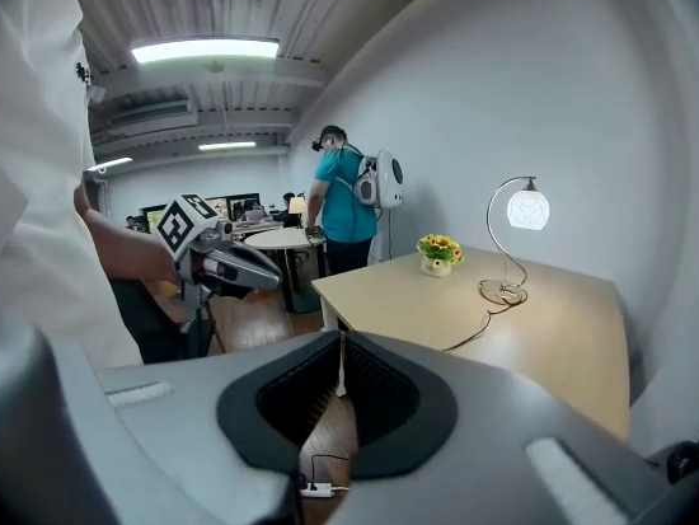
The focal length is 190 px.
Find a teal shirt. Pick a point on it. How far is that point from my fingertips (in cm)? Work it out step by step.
Where the fingertips would meet: pixel (337, 330), depth ≈ 10.7 cm
Teal shirt: pixel (350, 223), depth ≈ 123.0 cm
Forward = object depth - fingertip depth = 123.0 - 10.7 = 112.3 cm
Right of the fingertips ≈ 1.4 cm
Down from the fingertips ≈ -16.2 cm
Total distance = √(forward² + right² + down²) = √(112.3² + 1.4² + (-16.2)²) = 113.5 cm
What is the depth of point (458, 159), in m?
1.024
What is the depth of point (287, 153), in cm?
447.4
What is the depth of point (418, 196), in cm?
135.1
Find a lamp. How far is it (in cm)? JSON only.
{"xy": [528, 211], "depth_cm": 41.5}
